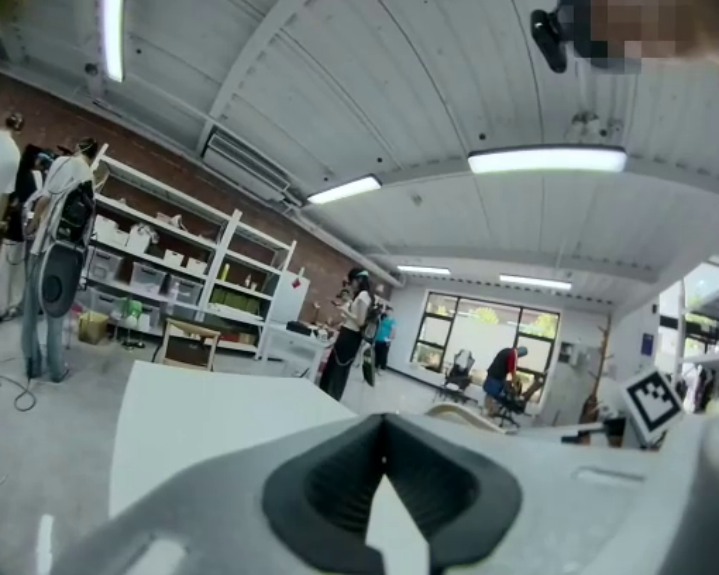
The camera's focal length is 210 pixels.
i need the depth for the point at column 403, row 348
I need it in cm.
About 483.9 centimetres.
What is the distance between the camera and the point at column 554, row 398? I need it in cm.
About 283.9 centimetres.
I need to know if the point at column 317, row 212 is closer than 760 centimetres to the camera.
Yes.
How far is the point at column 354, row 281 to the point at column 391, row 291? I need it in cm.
About 330.1 centimetres.
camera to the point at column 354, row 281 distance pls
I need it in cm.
About 221.8 centimetres.
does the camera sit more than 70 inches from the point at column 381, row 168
Yes.
